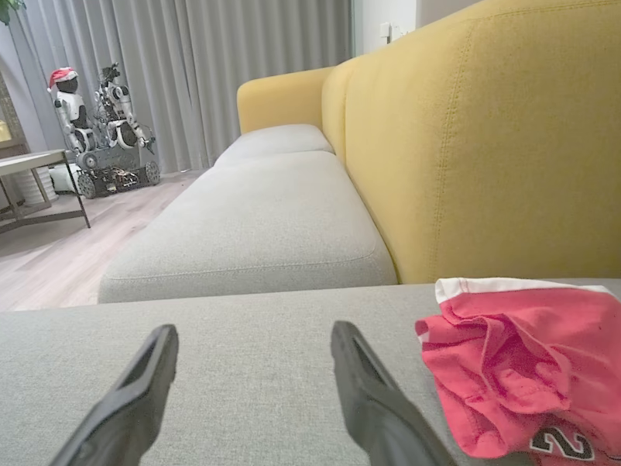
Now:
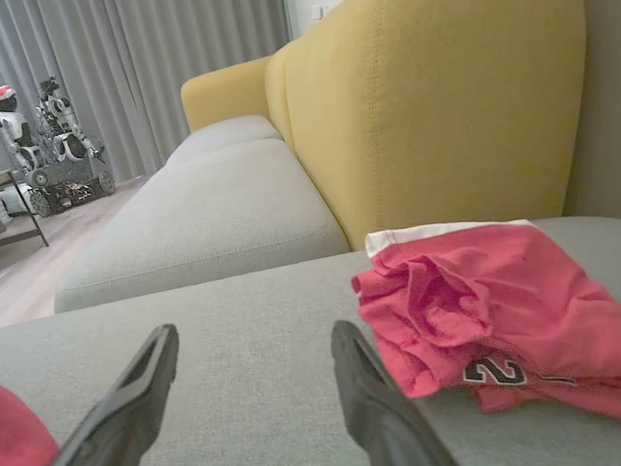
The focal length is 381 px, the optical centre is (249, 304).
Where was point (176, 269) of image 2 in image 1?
[221, 274]
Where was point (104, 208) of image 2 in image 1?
[147, 198]
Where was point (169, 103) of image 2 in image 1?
[223, 102]
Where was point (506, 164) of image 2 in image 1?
[574, 216]
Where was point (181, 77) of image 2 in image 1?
[239, 78]
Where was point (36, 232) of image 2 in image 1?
[80, 213]
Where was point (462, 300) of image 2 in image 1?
[539, 366]
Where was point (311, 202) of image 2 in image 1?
[363, 225]
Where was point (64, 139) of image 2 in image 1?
[118, 125]
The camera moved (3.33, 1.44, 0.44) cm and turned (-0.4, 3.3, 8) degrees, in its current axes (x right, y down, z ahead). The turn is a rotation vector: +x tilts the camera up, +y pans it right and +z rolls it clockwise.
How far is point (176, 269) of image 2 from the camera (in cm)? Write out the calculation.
In image 1: (221, 274)
Lens distortion: small
Without the rotation = (221, 274) rotated by (0.4, -3.3, -8) degrees = (195, 277)
Disparity in x = 195 − 176 = 19 px
Pixels from centre = 195 − 249 = -54 px
Depth = (focal length × move right − pixels from centre × move ahead) ÷ disparity = (381 × 3.33 − (-54) × 0.44) ÷ 19 = (1268.73 − (-23.76)) ÷ 19 = 1292.49 ÷ 19 = 68.0 cm
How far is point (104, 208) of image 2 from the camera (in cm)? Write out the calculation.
In image 1: (147, 198)
Lens distortion: small
Without the rotation = (147, 198) rotated by (0.4, -3.3, -8) degrees = (109, 210)
Disparity in x = 109 − 104 = 5 px, too small to triangulate
Depth by eye ≈ 290.2 cm
